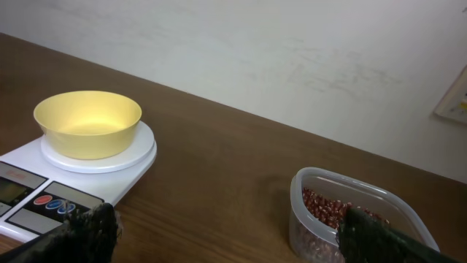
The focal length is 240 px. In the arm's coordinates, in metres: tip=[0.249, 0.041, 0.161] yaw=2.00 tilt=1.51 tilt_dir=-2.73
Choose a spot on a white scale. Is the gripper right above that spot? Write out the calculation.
White scale: pixel (46, 178)
Where the gripper would land: below the image
Offset right in the image ≈ -0.188 m
Offset up in the image ≈ 0.145 m
Image right, in the arm's axes = (cos(yaw), sin(yaw)) = (cos(2.00), sin(2.00)) = (-0.416, 0.909)
Image up, in the arm's axes = (-sin(yaw), cos(yaw)) = (-0.909, -0.416)
Move = offset right × image right + offset up × image up = -0.188 × (-0.416, 0.909) + 0.145 × (-0.909, -0.416) = (-0.054, -0.231) m
Target = tip + move = (0.249, 0.041) + (-0.054, -0.231) = (0.195, -0.190) m
Length of the move = √((-0.054)² + (-0.231)²) = 0.237 m
Lined up (within 0.02 m)? 0.237 ≥ 0.02, so no
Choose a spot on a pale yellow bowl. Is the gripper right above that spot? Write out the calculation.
Pale yellow bowl: pixel (88, 120)
Where the gripper would land: below the image
Offset right in the image ≈ -0.192 m
Offset up in the image ≈ 0.248 m
Image right, in the arm's axes = (cos(yaw), sin(yaw)) = (cos(2.00), sin(2.00)) = (-0.416, 0.909)
Image up, in the arm's axes = (-sin(yaw), cos(yaw)) = (-0.909, -0.416)
Move = offset right × image right + offset up × image up = -0.192 × (-0.416, 0.909) + 0.248 × (-0.909, -0.416) = (-0.146, -0.278) m
Target = tip + move = (0.249, 0.041) + (-0.146, -0.278) = (0.103, -0.237) m
Length of the move = √((-0.146)² + (-0.278)²) = 0.314 m
Lined up (within 0.02 m)? 0.314 ≥ 0.02, so no
